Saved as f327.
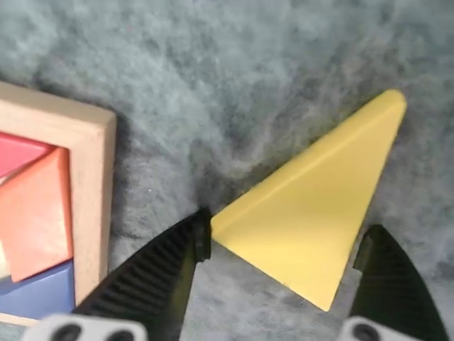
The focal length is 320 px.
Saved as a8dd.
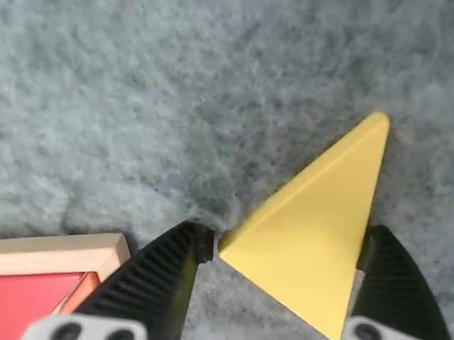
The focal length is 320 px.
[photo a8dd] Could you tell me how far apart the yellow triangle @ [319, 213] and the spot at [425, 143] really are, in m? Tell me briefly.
0.039 m
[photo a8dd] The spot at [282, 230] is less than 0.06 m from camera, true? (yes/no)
No.
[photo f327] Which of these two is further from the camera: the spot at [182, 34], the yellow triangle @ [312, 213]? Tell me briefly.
I'd go with the yellow triangle @ [312, 213].
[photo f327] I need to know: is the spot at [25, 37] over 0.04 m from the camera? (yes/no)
Yes.
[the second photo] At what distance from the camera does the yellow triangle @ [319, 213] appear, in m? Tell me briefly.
Roughly 0.102 m from the viewpoint.
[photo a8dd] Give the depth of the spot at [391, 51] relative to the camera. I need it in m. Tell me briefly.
Its depth is about 0.089 m.
